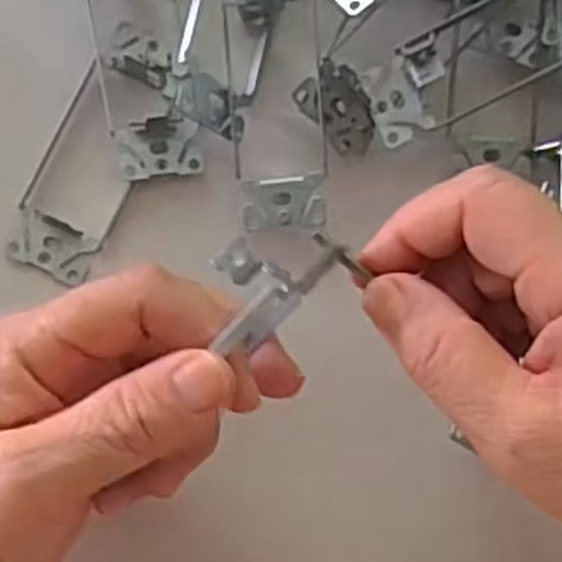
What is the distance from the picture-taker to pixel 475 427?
236mm

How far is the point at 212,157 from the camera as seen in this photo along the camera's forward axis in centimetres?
35.3

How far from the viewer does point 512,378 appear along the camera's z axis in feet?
0.78

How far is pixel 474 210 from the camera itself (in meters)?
0.24

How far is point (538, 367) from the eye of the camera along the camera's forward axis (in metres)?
0.24

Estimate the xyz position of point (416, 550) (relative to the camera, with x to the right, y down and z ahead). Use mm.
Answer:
(54, 107, 328)

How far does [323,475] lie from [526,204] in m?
0.14

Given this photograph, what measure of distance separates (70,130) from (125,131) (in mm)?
22

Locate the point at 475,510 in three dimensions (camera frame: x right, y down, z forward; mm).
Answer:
(78, 92, 331)

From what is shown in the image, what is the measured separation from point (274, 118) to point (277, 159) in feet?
0.06

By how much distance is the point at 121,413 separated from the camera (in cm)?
23.2

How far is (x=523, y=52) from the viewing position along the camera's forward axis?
14.22 inches

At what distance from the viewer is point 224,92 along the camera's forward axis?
0.34 m

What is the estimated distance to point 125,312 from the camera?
0.25 metres

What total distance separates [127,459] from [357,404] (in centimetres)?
12.4

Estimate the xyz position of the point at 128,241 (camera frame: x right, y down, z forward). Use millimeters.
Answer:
(-61, -15, 347)
